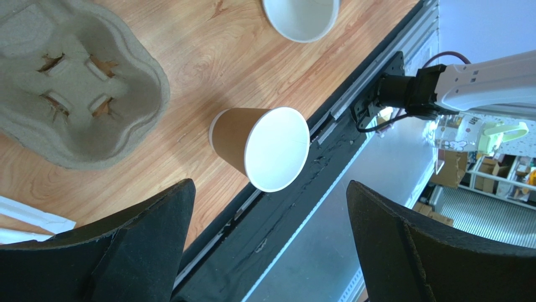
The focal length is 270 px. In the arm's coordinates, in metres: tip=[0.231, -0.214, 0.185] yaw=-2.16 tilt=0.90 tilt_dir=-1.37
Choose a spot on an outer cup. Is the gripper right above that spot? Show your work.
Outer cup: at (257, 136)
Going straight down, the gripper lands at: (155, 134)
Error right in the picture ≈ 0.062 m
Error up in the picture ≈ 0.004 m
Picture right, in the arm's axes = (cos(yaw), sin(yaw)) = (cos(-2.16), sin(-2.16)) = (-0.556, -0.831)
Picture up, in the arm's axes = (-sin(yaw), cos(yaw)) = (0.831, -0.556)
Move = error right * picture right + error up * picture up = 0.062 * (-0.556, -0.831) + 0.004 * (0.831, -0.556) = (-0.031, -0.054) m
New position = tip + move = (0.231, -0.214) + (-0.031, -0.054) = (0.200, -0.268) m
Length of the move = sqrt((-0.031)^2 + (-0.054)^2) = 0.062 m
Lined up (within 0.02 m)? 0.062 >= 0.02, so no
